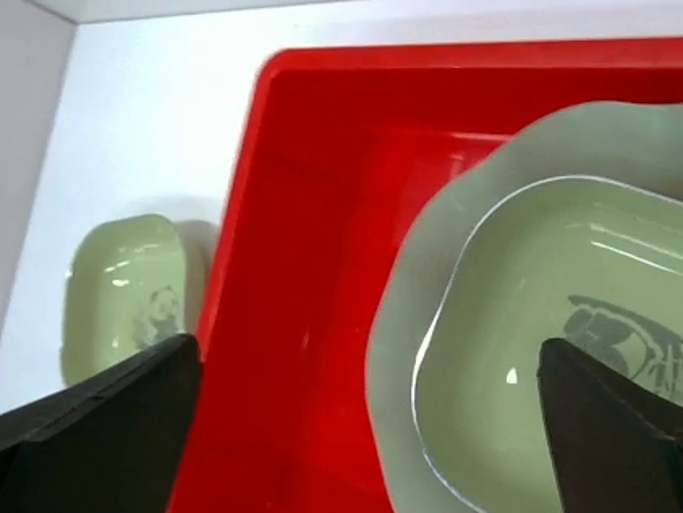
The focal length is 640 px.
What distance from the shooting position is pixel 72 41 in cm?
65.2

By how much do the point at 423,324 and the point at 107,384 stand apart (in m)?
0.199

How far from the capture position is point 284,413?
0.388 m

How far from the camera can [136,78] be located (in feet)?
1.890

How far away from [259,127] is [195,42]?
0.721 feet

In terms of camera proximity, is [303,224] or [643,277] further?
[303,224]

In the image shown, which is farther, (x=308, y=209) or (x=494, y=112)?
(x=308, y=209)

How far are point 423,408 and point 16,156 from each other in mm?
518

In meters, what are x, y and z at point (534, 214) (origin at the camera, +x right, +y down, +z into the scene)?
(0.086, -0.019, 0.278)

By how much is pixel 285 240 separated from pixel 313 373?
84 millimetres

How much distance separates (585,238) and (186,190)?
0.331 metres

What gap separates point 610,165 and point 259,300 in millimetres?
204

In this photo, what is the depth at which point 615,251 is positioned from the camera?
267mm

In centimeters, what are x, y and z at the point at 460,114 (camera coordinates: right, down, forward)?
(6.4, -7.7, 34.0)

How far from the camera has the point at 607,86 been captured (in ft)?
0.849

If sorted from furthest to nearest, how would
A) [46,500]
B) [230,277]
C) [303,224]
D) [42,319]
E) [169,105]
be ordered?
[42,319], [169,105], [303,224], [230,277], [46,500]

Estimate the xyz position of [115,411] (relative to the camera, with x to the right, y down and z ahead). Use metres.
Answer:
(-0.037, 0.026, 0.107)

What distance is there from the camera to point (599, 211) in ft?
0.874

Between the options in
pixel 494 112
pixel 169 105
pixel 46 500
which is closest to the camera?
pixel 46 500

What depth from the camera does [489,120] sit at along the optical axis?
1.098 ft

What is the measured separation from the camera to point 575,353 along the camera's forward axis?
4.84 inches

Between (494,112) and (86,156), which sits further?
(86,156)

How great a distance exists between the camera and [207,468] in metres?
0.356
